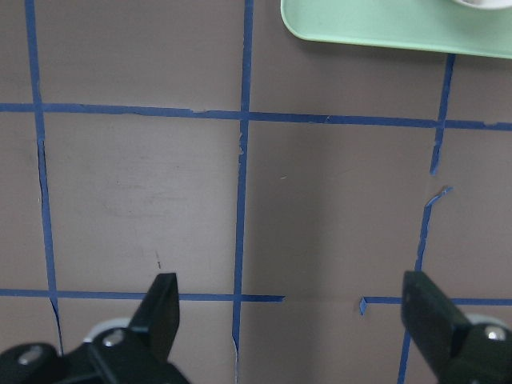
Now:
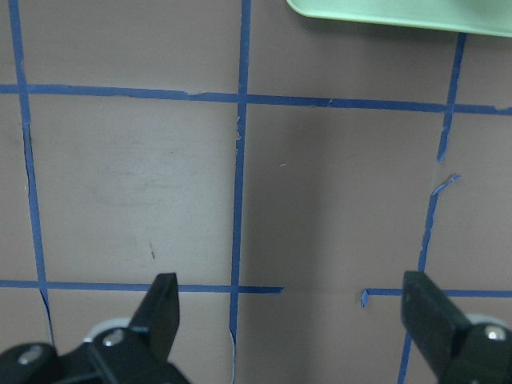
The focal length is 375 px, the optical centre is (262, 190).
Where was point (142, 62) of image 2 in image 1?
[150, 82]
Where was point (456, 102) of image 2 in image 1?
[447, 117]
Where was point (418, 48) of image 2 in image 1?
[409, 68]
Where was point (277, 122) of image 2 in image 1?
[277, 138]
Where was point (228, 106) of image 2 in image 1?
[231, 123]
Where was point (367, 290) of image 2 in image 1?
[365, 298]
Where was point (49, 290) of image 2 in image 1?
[59, 298]
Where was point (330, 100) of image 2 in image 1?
[328, 117]
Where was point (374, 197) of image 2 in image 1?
[371, 208]
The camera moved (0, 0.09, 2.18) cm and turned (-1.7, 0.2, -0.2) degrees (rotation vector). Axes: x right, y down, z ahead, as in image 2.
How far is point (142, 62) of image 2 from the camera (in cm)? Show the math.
Match in image 1: (150, 82)
Lens distortion: small
With the camera's turn undone = (150, 82) rotated by (1.7, -0.2, 0.2) degrees = (148, 69)
Shift in y = 69 - 62 = 7 px, too small to triangulate
Depth: about 40.2 cm
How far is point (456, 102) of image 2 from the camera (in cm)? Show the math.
Match in image 1: (447, 117)
Lens distortion: small
With the camera's turn undone = (447, 117) rotated by (1.7, -0.2, 0.2) degrees = (447, 106)
Shift in x = 447 - 456 = -9 px, too small to triangulate
Depth: about 43.0 cm
